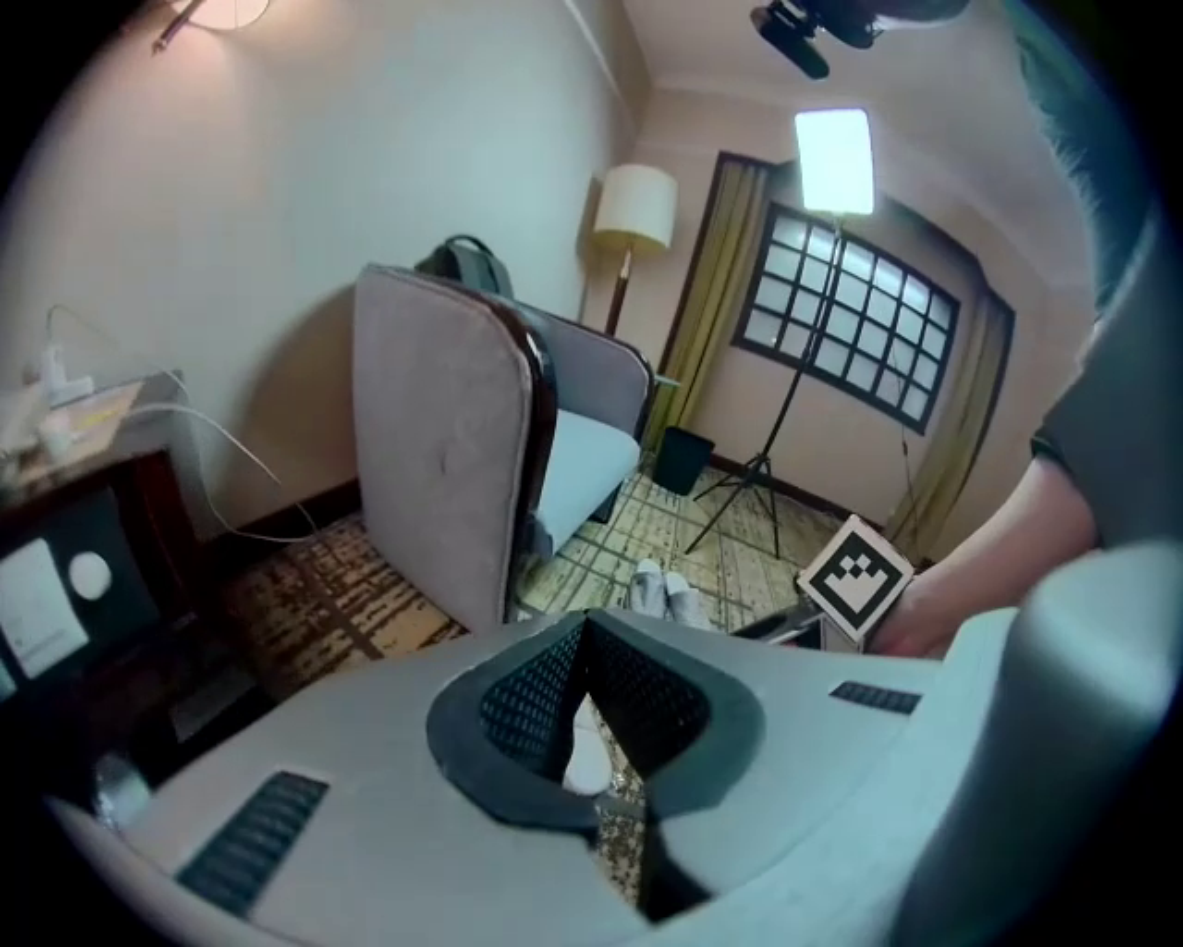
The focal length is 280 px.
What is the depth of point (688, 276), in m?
1.56
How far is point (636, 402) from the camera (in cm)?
86.4
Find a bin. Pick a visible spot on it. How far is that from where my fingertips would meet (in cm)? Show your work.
Where the fingertips would meet: at (604, 595), depth: about 11.0 cm
Bin: at (682, 459), depth: about 146.0 cm
Forward = object depth - fingertip depth = 146.0 - 11.0 = 135.0 cm
Right of the fingertips: about 51.5 cm
Down from the fingertips: about -9.1 cm
Distance = sqrt(forward^2 + right^2 + down^2) = sqrt(135.0^2 + 51.5^2 + (-9.1)^2) = 144.8 cm
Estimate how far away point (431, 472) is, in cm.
40.4
